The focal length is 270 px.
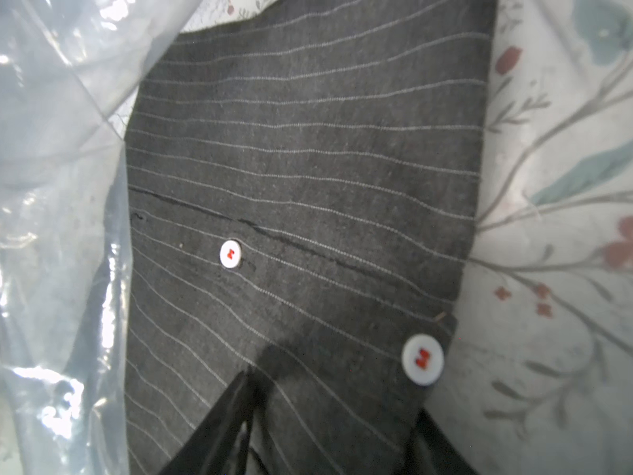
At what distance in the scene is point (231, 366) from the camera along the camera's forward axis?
10.9 cm

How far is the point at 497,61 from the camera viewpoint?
92mm

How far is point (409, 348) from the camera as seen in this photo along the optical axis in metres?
0.078

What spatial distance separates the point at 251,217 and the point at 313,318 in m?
0.050

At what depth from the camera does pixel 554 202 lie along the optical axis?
79 mm

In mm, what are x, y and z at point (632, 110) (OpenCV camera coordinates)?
(89, -33, 73)

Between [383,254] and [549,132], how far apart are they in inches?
2.47

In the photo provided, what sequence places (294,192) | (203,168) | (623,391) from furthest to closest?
(203,168), (294,192), (623,391)

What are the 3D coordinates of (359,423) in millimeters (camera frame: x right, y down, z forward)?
(12, 50, 77)

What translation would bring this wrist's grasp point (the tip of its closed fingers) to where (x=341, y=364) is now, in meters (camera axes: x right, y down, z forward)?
(0.006, -0.011, -0.010)

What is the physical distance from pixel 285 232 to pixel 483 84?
0.268 ft

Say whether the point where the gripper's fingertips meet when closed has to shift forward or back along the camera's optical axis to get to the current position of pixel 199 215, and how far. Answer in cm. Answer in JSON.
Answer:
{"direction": "forward", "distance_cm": 3.8}

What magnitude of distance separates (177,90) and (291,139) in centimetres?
10.1

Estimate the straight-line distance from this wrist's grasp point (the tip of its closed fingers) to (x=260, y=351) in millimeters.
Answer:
26

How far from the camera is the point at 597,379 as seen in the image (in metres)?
0.069

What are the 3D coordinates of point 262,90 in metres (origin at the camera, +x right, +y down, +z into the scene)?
(-0.025, -0.064, 0.123)

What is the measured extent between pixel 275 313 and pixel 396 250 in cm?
5.1

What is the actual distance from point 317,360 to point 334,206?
5.0 cm

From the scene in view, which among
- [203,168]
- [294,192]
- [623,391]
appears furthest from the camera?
[203,168]

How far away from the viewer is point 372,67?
9.6 cm

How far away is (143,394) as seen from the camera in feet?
0.456

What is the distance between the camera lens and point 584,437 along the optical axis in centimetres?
6.9

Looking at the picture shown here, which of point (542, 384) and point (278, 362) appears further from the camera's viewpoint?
point (278, 362)

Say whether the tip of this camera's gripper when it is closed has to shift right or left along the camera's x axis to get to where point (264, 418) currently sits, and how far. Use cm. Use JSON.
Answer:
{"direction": "left", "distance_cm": 2.0}

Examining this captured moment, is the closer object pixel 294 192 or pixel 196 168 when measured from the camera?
pixel 294 192

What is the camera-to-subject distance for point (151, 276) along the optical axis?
0.149 meters
